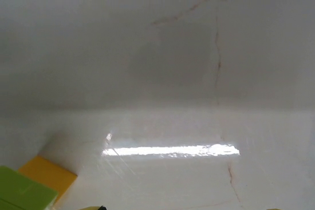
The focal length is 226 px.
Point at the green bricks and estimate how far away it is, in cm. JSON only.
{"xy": [23, 197], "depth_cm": 12.3}
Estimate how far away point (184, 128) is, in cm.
15.0
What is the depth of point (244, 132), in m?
0.151
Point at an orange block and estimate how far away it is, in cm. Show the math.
Pixel: (48, 174)
Edge pixels: (31, 159), (67, 189)
Apparent size = sqrt((67 - 31)^2 + (189 - 159)^2) = 47 px
True size: about 3.3 cm
Distance from the camera = focal length * true size / apparent size = 226 * 3.3 / 47 = 15.9 cm
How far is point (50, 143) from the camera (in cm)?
15.5
